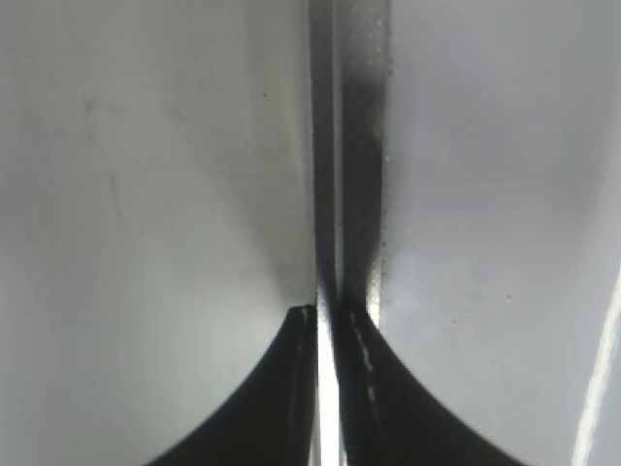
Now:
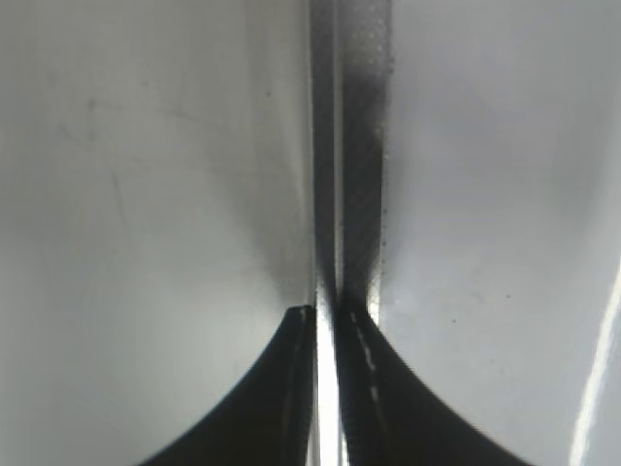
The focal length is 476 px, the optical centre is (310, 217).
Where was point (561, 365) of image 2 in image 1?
[562, 366]
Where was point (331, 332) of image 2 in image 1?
[331, 332]
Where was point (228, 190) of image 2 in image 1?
[228, 191]
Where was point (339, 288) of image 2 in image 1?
[339, 289]
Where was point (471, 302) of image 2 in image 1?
[471, 303]
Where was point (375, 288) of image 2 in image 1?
[375, 289]
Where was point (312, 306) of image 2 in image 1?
[314, 306]
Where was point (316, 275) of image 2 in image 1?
[317, 275]
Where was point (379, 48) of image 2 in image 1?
[378, 48]
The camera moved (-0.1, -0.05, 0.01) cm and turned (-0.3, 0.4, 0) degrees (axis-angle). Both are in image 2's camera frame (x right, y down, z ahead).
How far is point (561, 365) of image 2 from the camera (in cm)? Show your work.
In image 1: (562, 366)
Lens distortion: small
Without the rotation = (562, 366) rotated by (0.3, -0.4, 0) degrees = (557, 363)
Parallax in x = 557 - 561 = -4 px, too small to triangulate
Depth by eye: about 13.4 cm
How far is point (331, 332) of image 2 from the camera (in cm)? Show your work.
In image 1: (331, 332)
Lens distortion: small
Without the rotation = (331, 332) rotated by (0.3, -0.4, 0) degrees = (328, 329)
Parallax in x = 328 - 331 = -3 px, too small to triangulate
Depth by eye: about 12.6 cm
